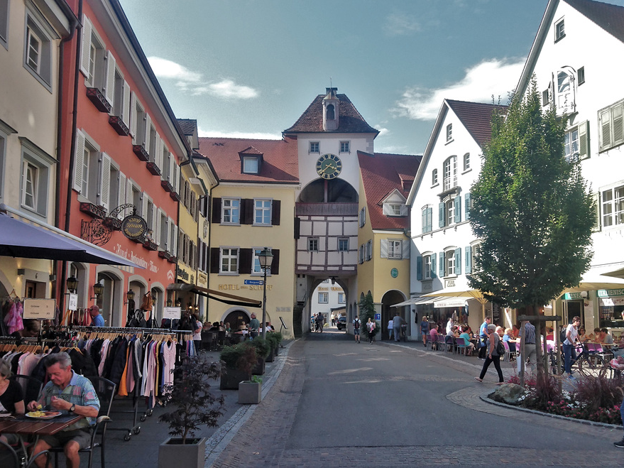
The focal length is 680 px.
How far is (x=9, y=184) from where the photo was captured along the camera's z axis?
11.8 m

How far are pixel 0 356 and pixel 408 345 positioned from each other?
29.3 meters

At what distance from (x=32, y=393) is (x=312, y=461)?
3.20 meters

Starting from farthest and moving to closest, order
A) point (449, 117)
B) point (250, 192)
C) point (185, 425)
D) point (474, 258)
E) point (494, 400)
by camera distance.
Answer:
point (250, 192) > point (449, 117) > point (474, 258) > point (494, 400) > point (185, 425)

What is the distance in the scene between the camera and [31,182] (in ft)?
43.5

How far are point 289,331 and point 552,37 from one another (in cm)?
2427

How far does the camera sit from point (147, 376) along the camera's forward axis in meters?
9.42

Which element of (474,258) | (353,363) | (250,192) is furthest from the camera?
(250,192)

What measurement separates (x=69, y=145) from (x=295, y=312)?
35.5 meters

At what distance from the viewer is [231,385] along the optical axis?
14.6 meters

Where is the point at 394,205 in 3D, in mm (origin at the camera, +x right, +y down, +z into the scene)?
(5562, -1917, 45755)

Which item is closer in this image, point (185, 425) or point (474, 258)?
point (185, 425)

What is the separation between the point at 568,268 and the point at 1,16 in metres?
11.9

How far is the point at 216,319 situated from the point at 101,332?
33265 mm

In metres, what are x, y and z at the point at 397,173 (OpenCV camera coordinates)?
(6.16, -4.36, 49.00)

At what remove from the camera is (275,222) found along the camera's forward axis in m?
43.7

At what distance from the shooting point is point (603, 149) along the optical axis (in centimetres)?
2345

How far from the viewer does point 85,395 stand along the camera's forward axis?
641 centimetres

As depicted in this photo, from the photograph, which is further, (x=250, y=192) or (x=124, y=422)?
(x=250, y=192)

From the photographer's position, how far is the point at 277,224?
43.6m

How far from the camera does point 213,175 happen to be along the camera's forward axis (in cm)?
4081

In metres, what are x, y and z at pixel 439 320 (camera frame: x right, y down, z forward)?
(7.26, 4.92, 38.50)

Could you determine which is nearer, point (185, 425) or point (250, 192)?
point (185, 425)
